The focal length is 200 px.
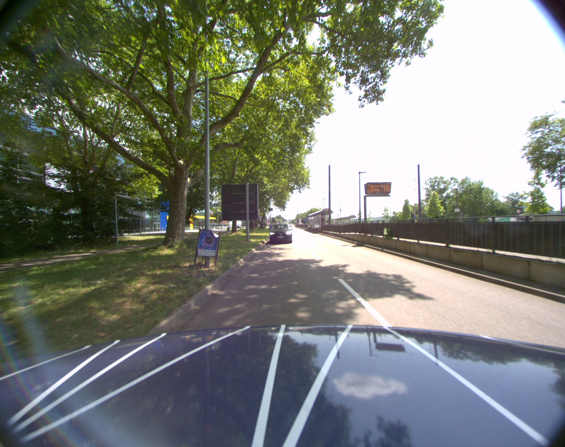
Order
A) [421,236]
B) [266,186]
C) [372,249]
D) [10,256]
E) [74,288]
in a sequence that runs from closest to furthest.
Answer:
[74,288], [421,236], [372,249], [10,256], [266,186]

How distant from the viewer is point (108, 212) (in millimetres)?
18852

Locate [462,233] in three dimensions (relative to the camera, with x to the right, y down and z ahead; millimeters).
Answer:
(5371, 244, 5974)

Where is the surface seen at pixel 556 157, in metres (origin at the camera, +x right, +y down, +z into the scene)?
(26.36, -6.62, 19.16)

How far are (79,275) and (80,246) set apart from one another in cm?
1379

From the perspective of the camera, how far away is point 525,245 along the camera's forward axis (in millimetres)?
4391

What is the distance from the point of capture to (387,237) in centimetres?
987

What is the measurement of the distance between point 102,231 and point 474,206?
8305 centimetres

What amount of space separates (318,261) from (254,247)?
5.86m

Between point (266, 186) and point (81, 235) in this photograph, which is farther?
point (266, 186)

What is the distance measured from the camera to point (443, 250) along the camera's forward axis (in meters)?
6.80

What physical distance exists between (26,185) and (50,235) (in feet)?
12.0

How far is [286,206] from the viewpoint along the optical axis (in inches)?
2401

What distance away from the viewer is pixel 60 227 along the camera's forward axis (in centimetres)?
1640

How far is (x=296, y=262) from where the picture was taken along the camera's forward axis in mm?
8676

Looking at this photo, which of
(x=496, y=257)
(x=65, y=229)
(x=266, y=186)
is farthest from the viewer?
(x=266, y=186)

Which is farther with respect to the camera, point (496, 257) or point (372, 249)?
point (372, 249)

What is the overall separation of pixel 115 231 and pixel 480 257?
25.6 m

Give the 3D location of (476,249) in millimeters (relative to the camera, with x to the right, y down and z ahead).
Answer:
(5395, 664, 5552)

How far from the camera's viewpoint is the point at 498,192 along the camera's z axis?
61042 mm

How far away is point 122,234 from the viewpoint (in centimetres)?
2004

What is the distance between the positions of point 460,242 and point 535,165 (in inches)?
1052

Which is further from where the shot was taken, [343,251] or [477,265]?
[343,251]
